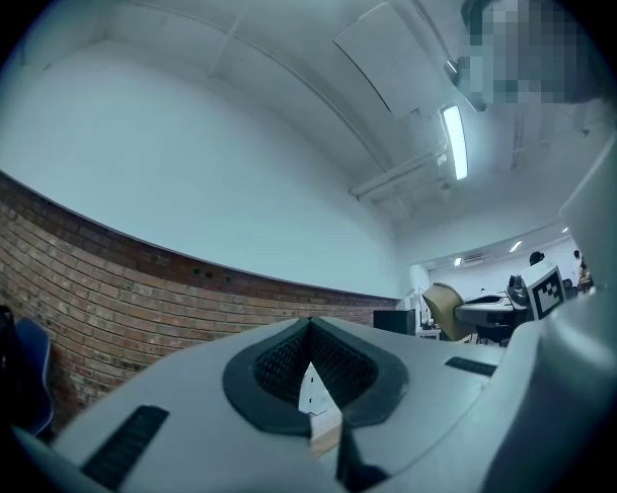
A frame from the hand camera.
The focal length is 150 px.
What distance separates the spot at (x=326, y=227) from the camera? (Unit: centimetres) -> 148.9
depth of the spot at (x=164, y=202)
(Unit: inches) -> 23.4
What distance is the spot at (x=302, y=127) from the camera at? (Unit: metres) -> 1.528
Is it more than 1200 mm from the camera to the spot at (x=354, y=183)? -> Yes
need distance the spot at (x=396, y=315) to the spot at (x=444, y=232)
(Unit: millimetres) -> 2380
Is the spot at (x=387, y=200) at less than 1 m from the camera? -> No
